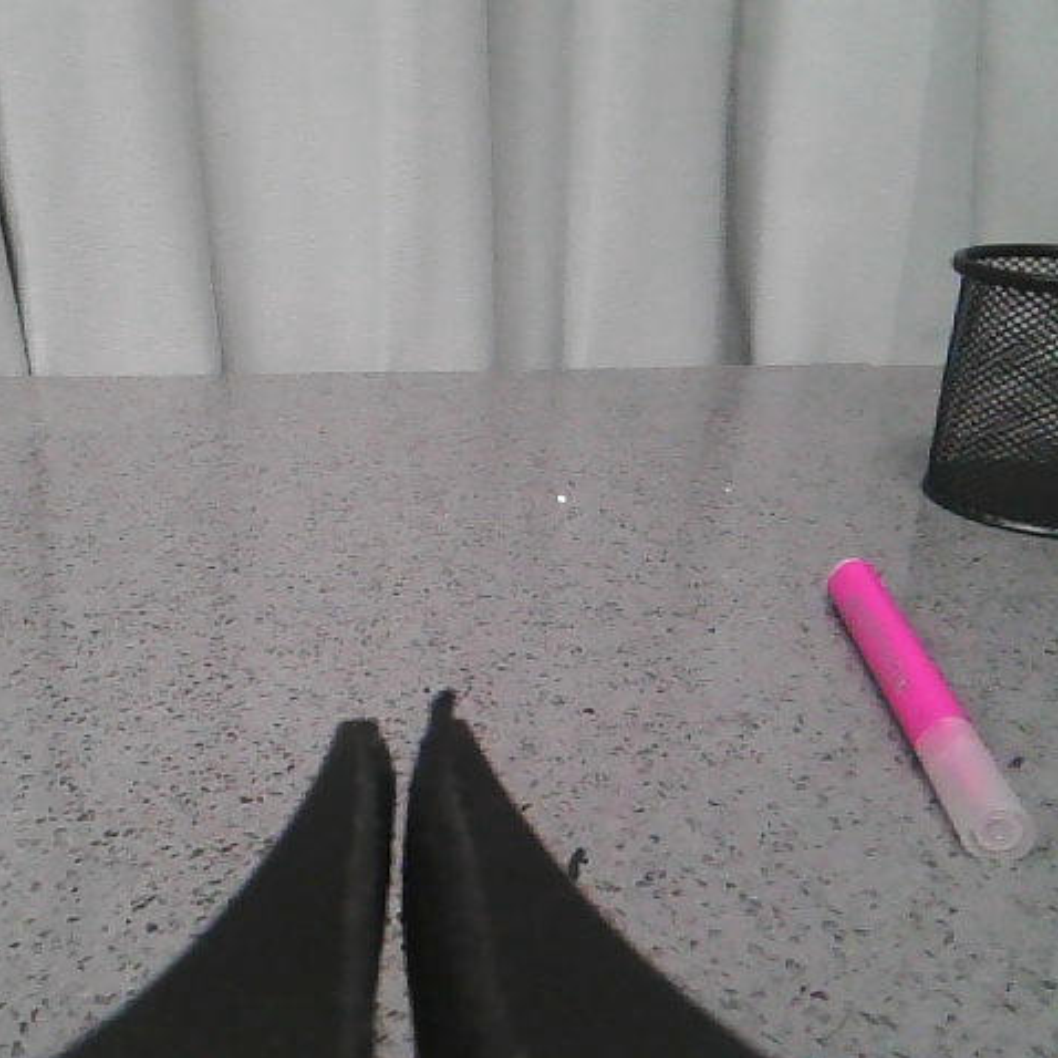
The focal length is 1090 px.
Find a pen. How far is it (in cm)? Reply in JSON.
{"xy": [986, 813], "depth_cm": 24.4}
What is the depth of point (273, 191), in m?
0.612
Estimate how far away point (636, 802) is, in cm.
26.3
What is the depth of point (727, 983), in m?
0.213
